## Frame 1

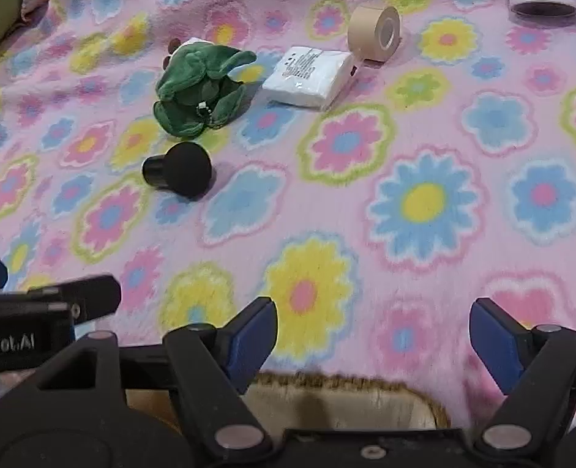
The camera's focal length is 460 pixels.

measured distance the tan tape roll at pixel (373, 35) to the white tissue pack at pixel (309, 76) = 6.1 centimeters
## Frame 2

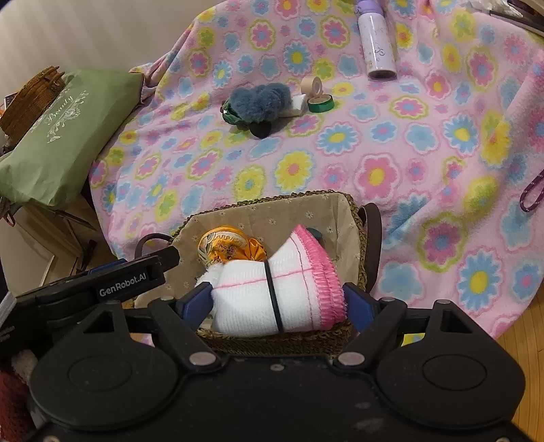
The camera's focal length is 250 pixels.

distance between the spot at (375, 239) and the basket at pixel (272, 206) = 15.8 centimeters
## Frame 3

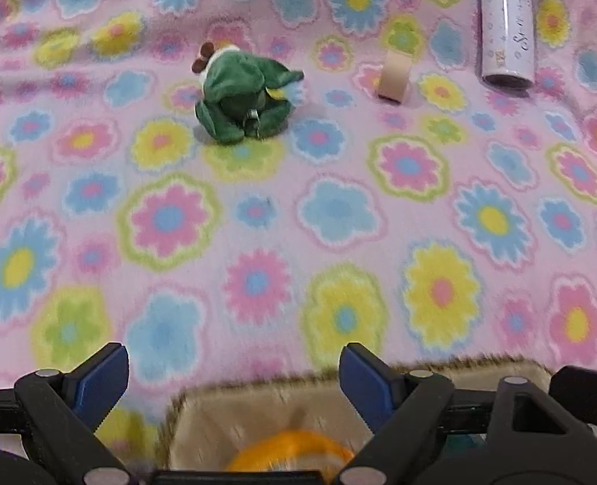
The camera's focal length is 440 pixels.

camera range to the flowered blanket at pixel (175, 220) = 27.8 centimeters
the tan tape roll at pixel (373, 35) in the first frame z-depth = 32.7 centimeters
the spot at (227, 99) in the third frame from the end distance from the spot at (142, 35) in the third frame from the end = 18.7 centimeters
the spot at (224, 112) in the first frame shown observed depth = 36.2 centimeters
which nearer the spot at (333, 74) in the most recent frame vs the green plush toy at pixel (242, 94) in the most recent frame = the green plush toy at pixel (242, 94) in the most recent frame
